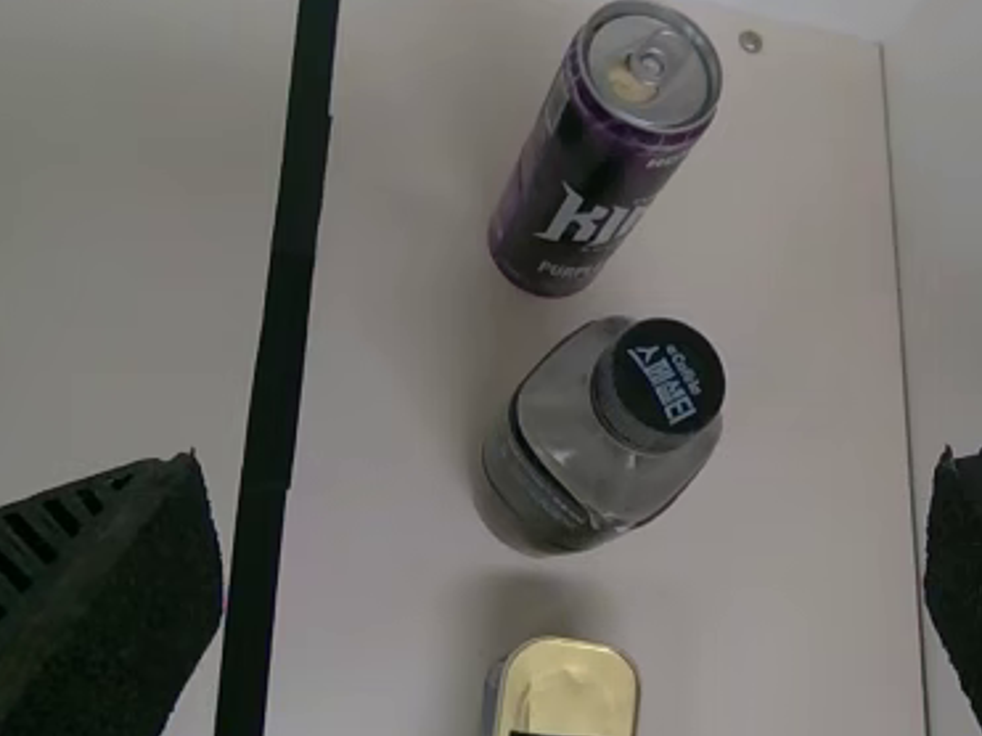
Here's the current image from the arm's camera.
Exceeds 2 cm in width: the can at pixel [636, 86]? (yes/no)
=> Yes.
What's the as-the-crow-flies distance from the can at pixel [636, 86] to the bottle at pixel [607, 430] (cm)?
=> Around 12.7 cm.
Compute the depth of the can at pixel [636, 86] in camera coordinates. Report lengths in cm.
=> Depth: 36.5 cm.
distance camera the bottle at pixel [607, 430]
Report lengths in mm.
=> It's 326 mm away.
